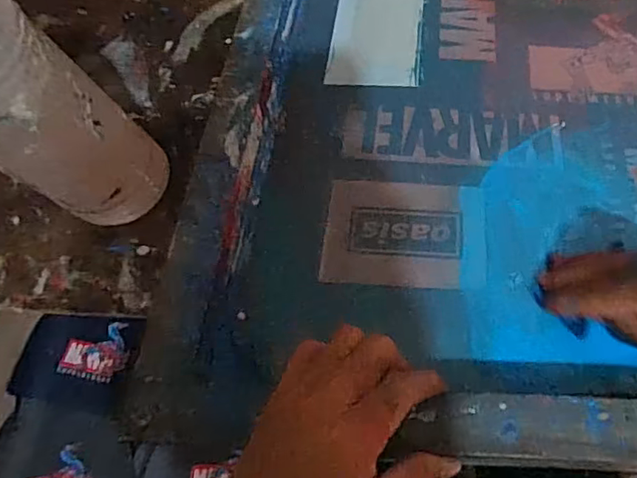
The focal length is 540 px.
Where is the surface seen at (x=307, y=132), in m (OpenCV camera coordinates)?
(-0.006, -0.085, 0.426)

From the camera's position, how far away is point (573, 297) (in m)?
0.324

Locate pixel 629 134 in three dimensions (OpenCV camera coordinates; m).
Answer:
(0.246, -0.082, 0.386)

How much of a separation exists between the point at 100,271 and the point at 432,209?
0.273m

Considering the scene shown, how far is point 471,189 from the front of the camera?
0.386 m

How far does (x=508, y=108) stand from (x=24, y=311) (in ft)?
1.361

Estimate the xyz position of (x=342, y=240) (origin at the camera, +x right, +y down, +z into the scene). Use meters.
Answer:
(0.019, -0.001, 0.383)

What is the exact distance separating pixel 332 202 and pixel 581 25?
27.8 centimetres

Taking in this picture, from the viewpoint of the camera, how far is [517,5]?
0.454 metres

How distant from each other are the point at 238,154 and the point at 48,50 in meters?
0.123

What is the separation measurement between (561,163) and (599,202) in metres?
0.041

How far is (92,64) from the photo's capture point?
0.531 meters

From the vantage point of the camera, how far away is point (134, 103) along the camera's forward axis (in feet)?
1.705

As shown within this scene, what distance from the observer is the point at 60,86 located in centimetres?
35.1

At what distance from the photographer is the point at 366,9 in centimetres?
47.9

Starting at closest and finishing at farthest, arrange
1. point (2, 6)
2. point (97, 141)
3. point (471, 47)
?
1. point (2, 6)
2. point (97, 141)
3. point (471, 47)

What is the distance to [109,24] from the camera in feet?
1.828

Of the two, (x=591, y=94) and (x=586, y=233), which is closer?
(x=586, y=233)

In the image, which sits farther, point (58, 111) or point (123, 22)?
point (123, 22)

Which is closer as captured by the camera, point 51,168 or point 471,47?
point 51,168

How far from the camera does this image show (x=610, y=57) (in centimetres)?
41.5

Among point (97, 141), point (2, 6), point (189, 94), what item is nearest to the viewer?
point (2, 6)

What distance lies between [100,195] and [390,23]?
27.3 centimetres
